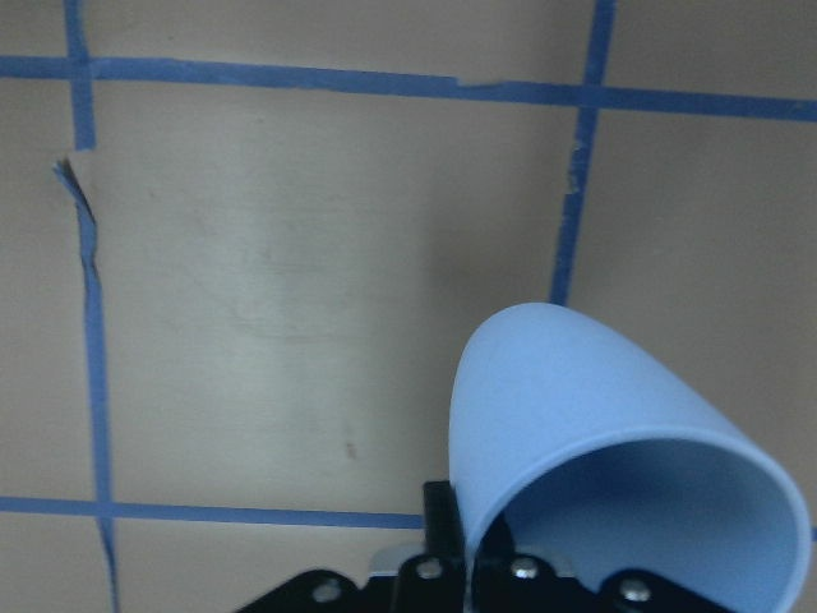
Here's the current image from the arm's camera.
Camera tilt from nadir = 16 degrees
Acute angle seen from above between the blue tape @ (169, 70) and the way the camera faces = 83 degrees
